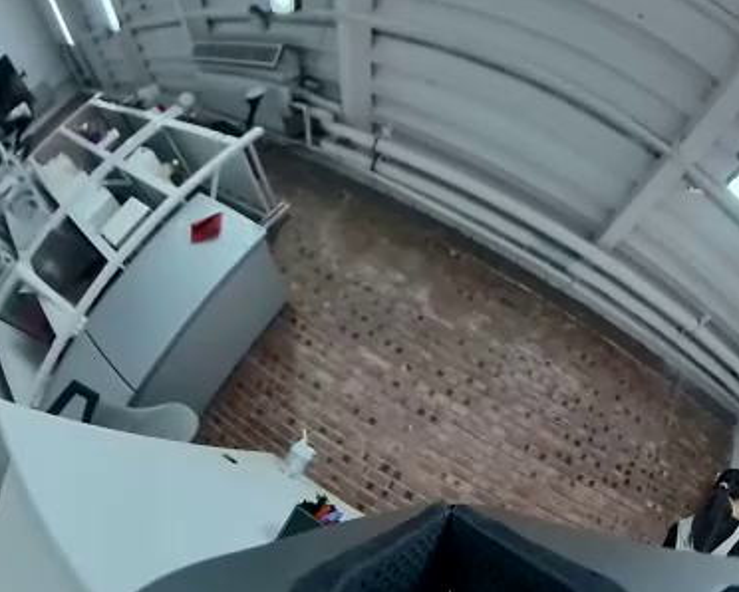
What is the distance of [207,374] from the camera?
4.730 ft

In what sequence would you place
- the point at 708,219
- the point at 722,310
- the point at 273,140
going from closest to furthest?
the point at 708,219, the point at 722,310, the point at 273,140

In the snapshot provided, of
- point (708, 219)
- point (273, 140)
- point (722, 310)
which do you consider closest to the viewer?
point (708, 219)

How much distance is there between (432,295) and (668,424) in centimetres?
190.6

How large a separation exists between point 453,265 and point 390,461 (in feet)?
4.21

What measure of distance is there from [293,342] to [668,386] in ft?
8.48

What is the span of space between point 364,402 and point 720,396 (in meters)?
2.75

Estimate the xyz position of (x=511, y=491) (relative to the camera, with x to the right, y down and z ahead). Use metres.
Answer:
(0.714, 1.026, 1.234)

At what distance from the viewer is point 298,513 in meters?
0.55

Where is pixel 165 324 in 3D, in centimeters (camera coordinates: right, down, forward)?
(-83.6, 8.7, 117.8)

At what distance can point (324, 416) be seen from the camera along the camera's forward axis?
5.014ft

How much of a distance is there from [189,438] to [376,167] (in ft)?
6.15

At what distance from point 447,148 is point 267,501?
2287 mm

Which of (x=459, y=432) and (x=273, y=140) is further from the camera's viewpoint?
(x=273, y=140)

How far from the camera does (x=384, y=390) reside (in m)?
1.57

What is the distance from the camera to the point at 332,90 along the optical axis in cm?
228.9

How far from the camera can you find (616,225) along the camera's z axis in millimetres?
1383

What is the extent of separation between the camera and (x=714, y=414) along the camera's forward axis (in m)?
1.23

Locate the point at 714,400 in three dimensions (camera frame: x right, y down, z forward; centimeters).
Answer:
(266.0, 70.0, 128.0)

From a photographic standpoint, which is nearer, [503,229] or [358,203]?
[503,229]

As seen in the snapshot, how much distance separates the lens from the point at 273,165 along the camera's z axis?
2537mm

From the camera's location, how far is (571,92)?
1207 millimetres
